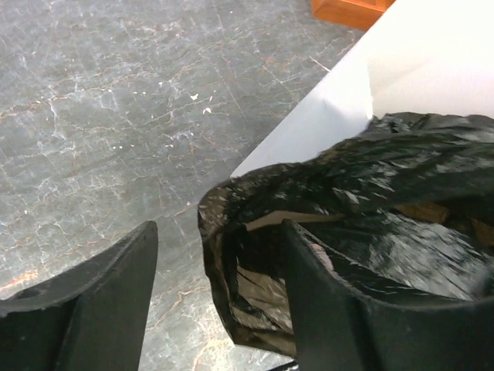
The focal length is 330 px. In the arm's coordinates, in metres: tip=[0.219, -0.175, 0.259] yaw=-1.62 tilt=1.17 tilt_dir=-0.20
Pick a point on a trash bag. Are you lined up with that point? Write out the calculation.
Trash bag: at (417, 197)
Where the gripper would land if lowered vertically: (217, 228)
Offset right in the picture ≈ 0.061 m
Offset up in the picture ≈ 0.007 m
Picture right, in the arm's axes = (cos(yaw), sin(yaw)) = (cos(-1.62), sin(-1.62)) = (-0.049, -0.999)
Picture up, in the arm's axes = (-sin(yaw), cos(yaw)) = (0.999, -0.049)
Move = offset right × picture right + offset up × picture up = 0.061 × (-0.049, -0.999) + 0.007 × (0.999, -0.049) = (0.004, -0.061) m
New position = tip + move = (0.219, -0.175) + (0.004, -0.061) = (0.223, -0.236) m
Length of the move = √(0.004² + (-0.061)²) = 0.061 m
Lined up (within 0.02 m)? 0.061 ≥ 0.02, so no
